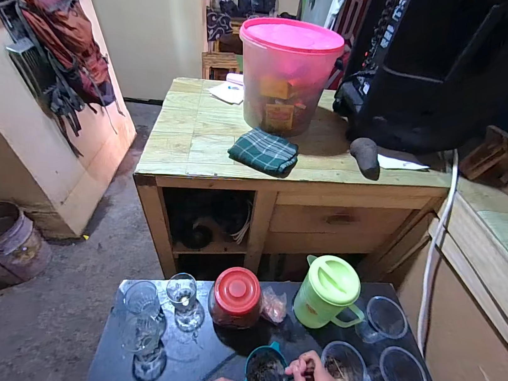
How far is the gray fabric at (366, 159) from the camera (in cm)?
65.2
